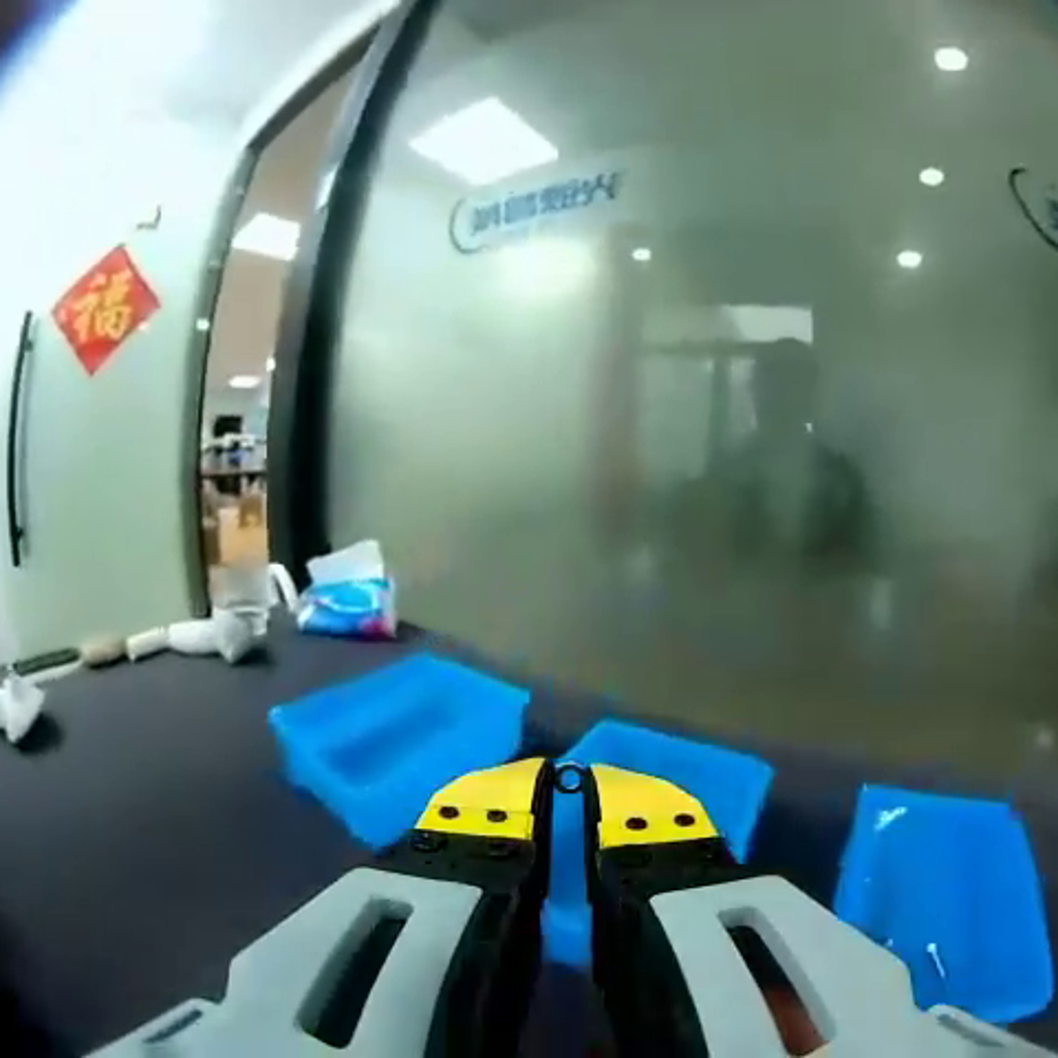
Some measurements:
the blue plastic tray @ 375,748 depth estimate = 12.3in
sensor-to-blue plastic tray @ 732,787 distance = 9.7in
